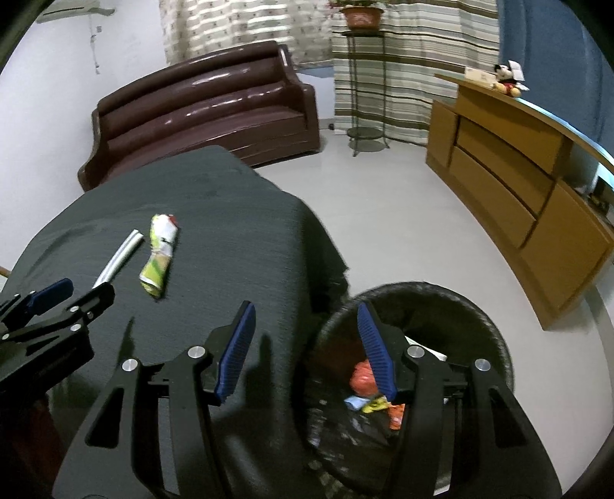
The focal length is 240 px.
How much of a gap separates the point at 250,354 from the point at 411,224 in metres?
1.08

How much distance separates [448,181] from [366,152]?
66.2 cm

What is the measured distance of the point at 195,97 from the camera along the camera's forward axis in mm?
1518

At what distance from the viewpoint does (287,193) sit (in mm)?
242

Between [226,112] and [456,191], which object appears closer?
[456,191]

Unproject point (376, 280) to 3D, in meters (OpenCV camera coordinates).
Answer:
(0.259, 0.119, 0.861)

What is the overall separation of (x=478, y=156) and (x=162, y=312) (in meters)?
1.28

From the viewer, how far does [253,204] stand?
23.3 centimetres

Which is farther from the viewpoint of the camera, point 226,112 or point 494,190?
point 226,112

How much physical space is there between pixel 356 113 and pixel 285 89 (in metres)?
0.61

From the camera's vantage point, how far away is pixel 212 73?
145.9 cm

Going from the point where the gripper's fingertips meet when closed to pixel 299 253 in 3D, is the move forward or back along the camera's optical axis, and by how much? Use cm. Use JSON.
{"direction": "forward", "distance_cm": 5.5}

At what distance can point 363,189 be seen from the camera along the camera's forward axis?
1291 mm

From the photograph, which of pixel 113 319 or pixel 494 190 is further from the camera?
pixel 494 190

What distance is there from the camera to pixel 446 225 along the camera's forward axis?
1016 millimetres

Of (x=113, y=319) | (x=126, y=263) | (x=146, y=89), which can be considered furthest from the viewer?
(x=146, y=89)

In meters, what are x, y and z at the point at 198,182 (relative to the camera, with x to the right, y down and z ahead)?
(-0.177, -0.107, 0.345)

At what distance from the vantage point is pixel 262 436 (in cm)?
9.1

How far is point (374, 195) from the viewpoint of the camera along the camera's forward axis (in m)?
1.24

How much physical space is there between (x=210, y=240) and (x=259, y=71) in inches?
79.49

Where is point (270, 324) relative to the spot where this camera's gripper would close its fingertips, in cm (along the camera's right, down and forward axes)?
(-2.4, 1.0, 0.9)

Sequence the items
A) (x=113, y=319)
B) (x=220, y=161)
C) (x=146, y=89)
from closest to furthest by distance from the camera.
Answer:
(x=113, y=319), (x=220, y=161), (x=146, y=89)

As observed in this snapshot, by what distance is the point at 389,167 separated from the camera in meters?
1.45

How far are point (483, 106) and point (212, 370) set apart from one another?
3.942 ft

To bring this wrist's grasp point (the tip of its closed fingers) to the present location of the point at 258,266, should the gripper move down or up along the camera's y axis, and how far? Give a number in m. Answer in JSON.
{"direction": "up", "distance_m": 0.024}

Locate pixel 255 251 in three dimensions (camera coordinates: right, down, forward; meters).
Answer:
(-0.041, 0.002, 0.184)

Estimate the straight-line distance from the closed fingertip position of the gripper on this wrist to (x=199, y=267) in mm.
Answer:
104
